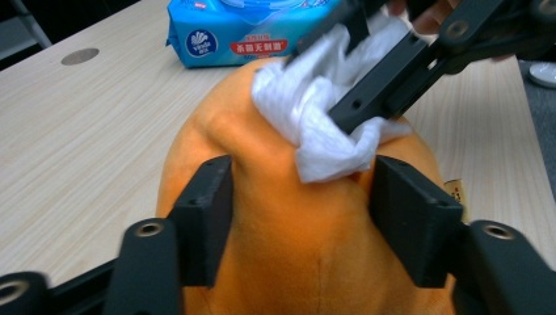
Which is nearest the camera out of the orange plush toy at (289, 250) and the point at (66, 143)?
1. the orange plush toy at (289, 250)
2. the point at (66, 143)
1.
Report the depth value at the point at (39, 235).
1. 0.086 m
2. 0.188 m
2.
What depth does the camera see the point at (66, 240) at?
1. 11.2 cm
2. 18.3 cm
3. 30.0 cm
2.
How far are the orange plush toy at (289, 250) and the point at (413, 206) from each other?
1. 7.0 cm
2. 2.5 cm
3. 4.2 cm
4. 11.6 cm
3.
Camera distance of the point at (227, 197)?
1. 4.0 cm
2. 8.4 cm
2.
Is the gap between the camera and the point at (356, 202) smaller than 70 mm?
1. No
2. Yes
1.
